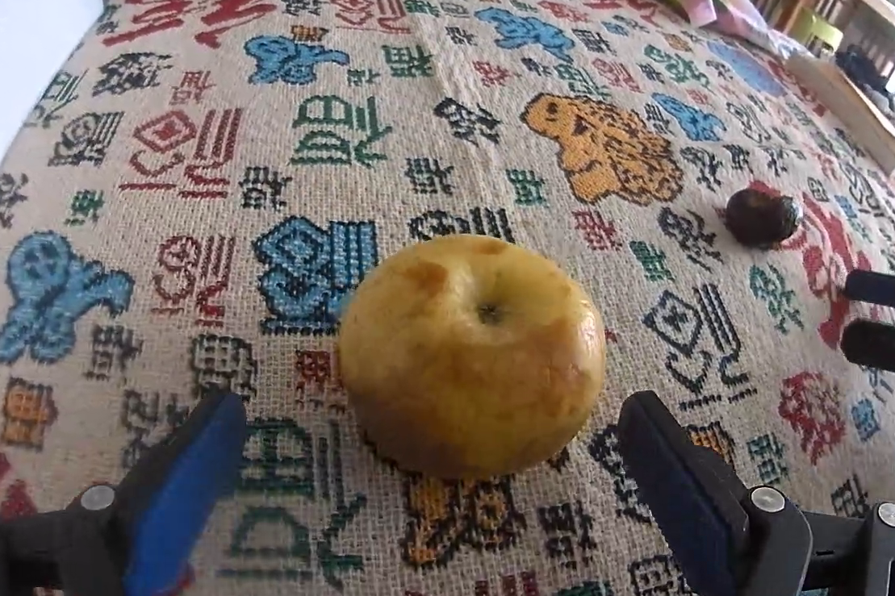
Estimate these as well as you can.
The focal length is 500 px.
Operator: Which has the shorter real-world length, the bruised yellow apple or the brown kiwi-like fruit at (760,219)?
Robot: brown kiwi-like fruit
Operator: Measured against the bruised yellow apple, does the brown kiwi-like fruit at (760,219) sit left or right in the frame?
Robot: right
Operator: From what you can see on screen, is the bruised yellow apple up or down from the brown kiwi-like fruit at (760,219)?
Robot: down
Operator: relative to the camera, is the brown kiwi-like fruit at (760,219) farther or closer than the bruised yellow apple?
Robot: farther
